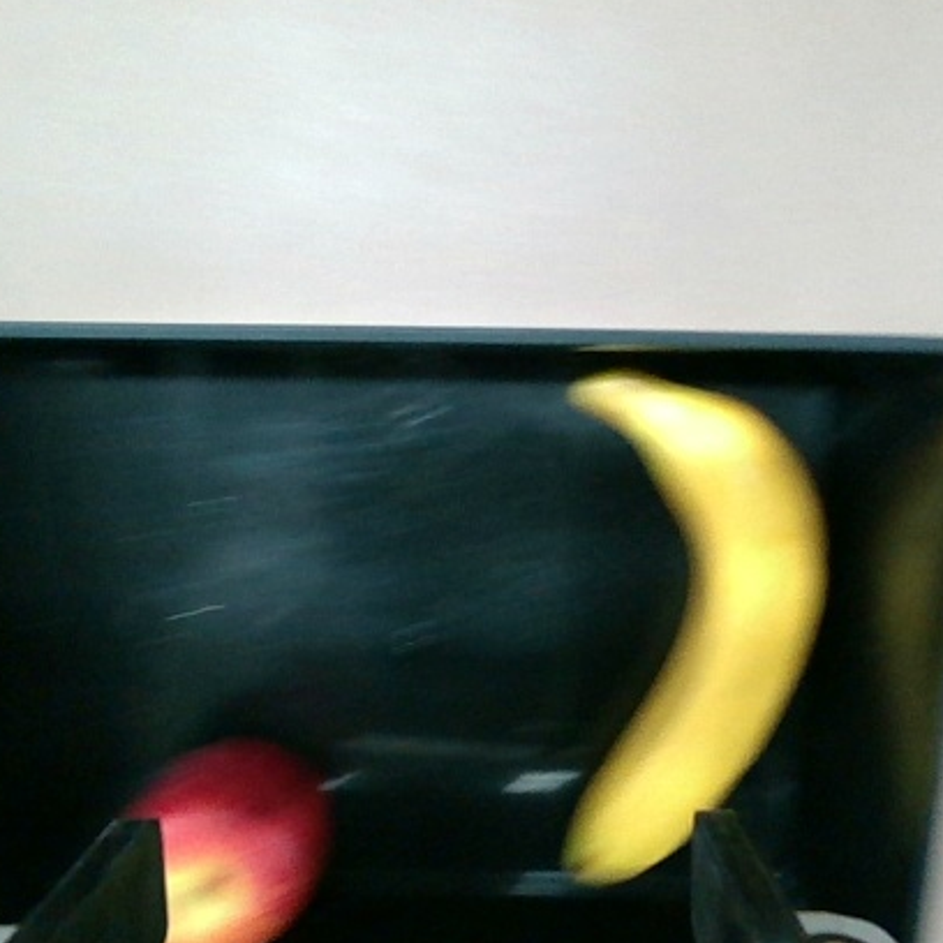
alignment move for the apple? left: 7.8 cm, then down: 7.2 cm
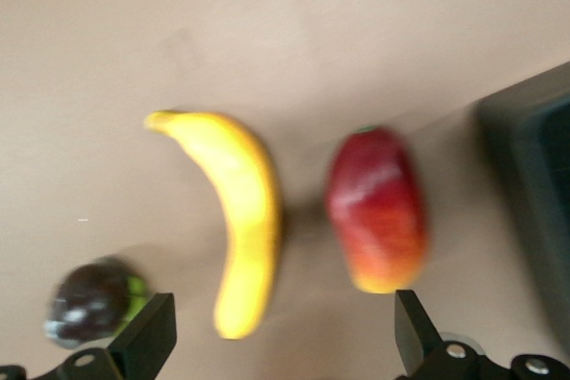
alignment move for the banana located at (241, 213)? left: 3.8 cm, then up: 1.6 cm
